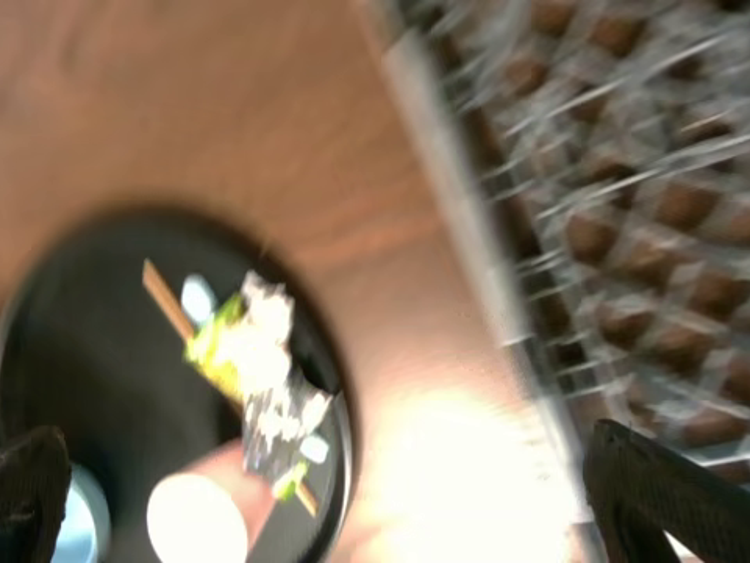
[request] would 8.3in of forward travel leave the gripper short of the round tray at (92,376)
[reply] Yes.
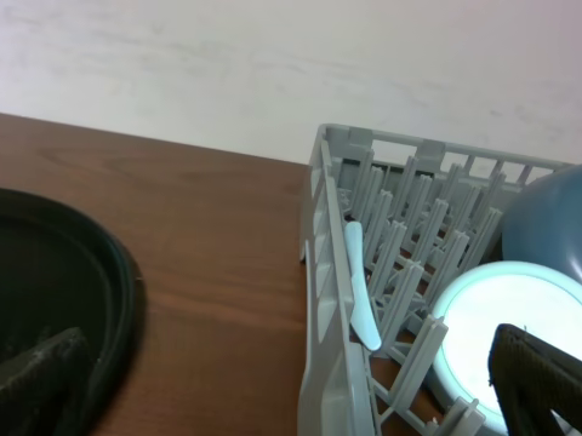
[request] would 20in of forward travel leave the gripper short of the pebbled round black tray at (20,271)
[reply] No.
